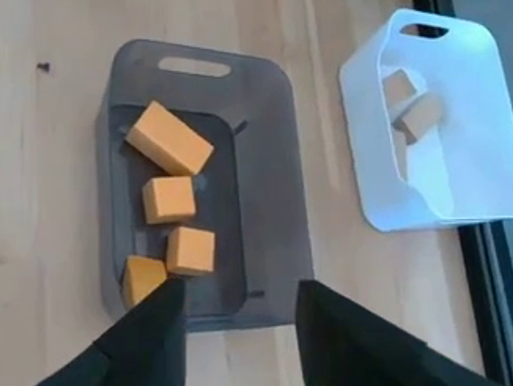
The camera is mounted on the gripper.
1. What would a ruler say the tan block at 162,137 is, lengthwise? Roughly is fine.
0.06 meters.
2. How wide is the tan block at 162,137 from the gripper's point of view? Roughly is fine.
0.04 meters.
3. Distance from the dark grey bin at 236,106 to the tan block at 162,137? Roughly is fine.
0.08 meters.
